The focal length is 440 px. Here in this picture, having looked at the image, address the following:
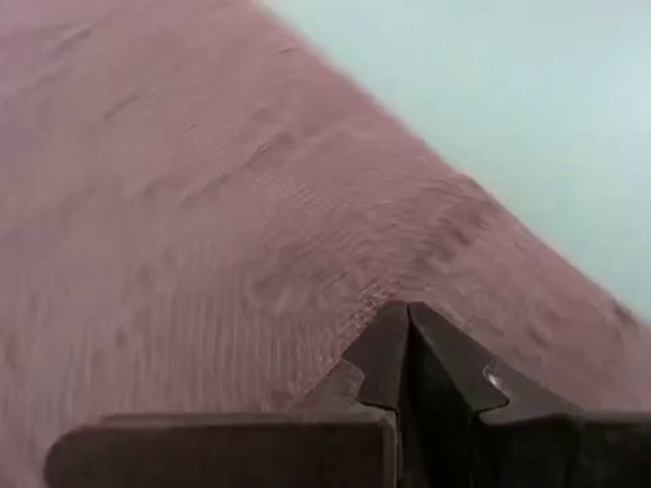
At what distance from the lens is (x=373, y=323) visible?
0.09 metres

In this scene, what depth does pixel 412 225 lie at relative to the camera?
11.8cm

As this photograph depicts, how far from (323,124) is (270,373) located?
7.4cm

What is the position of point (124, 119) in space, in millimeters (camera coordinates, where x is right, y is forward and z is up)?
(-56, 129, 35)

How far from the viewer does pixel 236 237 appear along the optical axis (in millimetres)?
118

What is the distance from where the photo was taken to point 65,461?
0.04 m

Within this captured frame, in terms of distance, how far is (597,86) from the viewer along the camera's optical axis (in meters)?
0.16

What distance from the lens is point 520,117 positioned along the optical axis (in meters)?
0.15

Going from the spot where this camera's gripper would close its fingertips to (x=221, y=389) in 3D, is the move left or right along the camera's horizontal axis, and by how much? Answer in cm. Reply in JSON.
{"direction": "left", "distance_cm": 4.4}

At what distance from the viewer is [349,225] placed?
0.390 ft

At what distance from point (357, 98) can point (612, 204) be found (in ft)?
0.29

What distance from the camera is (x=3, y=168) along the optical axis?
0.12 meters

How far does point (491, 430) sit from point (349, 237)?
0.234 feet

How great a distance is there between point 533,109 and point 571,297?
0.244 ft

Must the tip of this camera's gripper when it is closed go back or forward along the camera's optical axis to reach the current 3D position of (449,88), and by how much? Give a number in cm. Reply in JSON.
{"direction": "forward", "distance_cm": 4.4}

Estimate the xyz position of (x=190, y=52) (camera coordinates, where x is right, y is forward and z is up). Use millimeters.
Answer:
(-41, 139, 59)

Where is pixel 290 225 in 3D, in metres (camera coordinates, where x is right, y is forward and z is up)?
(-0.009, 0.119, 0.005)

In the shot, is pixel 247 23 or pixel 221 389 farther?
pixel 247 23

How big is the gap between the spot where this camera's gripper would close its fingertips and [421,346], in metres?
0.03

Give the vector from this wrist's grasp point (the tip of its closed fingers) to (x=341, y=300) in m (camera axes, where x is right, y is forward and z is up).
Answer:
(-0.015, 0.002, 0.006)

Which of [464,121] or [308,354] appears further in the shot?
[464,121]

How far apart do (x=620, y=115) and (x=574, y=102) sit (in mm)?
17

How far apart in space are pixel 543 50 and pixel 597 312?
0.356 feet

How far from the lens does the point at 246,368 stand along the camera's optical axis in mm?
106
